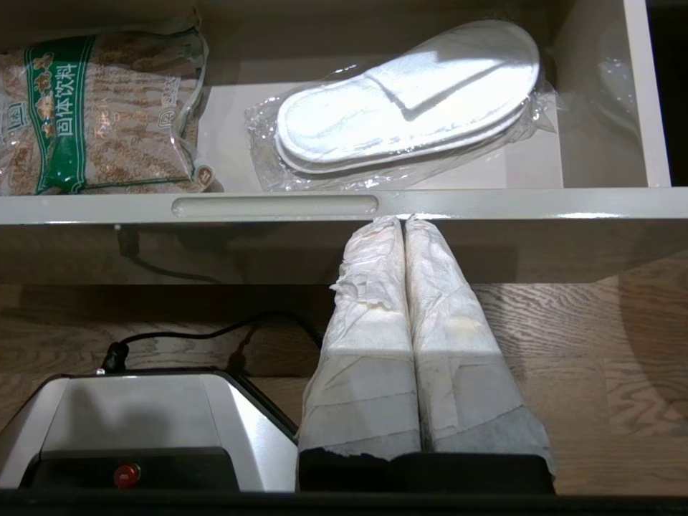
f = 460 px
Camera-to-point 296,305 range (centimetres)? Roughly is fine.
Approx. 86 cm.
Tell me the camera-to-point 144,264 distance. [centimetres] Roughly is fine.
Approx. 37 cm.
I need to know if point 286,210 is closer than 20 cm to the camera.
No.
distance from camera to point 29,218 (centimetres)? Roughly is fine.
Approx. 28 cm.
